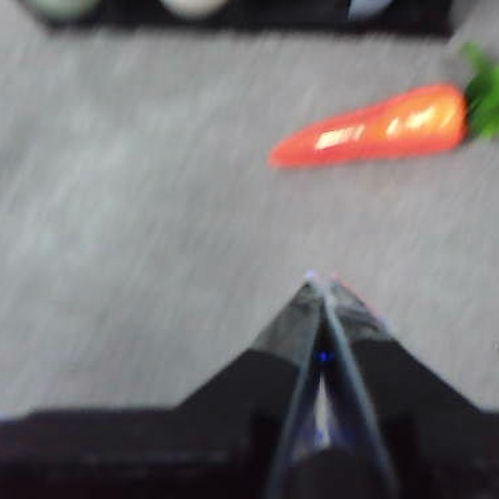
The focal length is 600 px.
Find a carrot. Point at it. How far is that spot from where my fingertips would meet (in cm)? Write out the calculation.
Where the fingertips would meet: pixel (323, 293), depth ≈ 13.4 cm
Carrot: pixel (421, 121), depth ≈ 37.7 cm
Ahead = object depth - fingertip depth = 37.7 - 13.4 = 24.3 cm
Right of the fingertips ≈ 6.2 cm
Down from the fingertips ≈ -6.2 cm
Distance = √(ahead² + right² + down²) = √(24.3² + 6.2² + (-6.2)²) = 25.8 cm
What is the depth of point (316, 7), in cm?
48.9
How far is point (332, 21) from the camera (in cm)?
47.0
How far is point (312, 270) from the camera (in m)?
0.383
